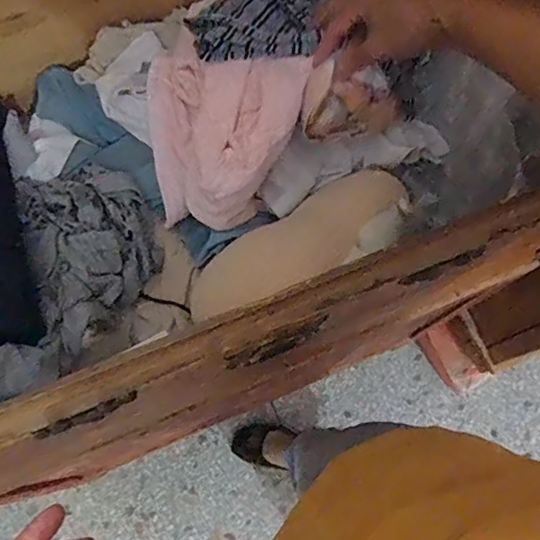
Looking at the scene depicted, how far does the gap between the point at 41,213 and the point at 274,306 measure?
0.34 metres

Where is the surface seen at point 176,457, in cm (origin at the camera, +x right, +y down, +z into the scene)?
(-20.3, 40.6, 116.4)

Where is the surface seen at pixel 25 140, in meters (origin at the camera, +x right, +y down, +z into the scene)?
(-0.273, -0.144, 0.599)

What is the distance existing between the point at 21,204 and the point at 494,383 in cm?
107.6

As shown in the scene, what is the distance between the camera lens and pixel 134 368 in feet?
1.12

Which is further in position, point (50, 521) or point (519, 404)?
point (519, 404)

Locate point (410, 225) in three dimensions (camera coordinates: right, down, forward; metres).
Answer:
(0.138, -0.044, 0.527)

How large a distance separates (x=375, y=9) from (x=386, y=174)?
0.17 meters

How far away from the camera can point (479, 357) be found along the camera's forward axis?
1.03 metres

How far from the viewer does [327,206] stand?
1.793ft

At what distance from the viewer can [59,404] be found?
335 mm

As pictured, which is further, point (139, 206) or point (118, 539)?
point (118, 539)

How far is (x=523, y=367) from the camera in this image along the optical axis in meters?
1.24

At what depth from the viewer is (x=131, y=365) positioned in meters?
0.34

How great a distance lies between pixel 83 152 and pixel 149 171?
0.260 ft

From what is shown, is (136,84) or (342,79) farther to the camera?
(136,84)

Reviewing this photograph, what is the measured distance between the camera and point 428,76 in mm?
546

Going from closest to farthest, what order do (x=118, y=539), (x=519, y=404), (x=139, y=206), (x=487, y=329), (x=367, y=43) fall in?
(x=367, y=43) → (x=139, y=206) → (x=487, y=329) → (x=118, y=539) → (x=519, y=404)

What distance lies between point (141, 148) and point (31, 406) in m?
0.35

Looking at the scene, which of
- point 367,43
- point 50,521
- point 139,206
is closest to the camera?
point 50,521

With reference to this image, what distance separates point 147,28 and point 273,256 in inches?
11.89

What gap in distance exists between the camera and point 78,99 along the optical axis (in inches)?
24.11

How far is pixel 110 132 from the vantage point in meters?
0.62
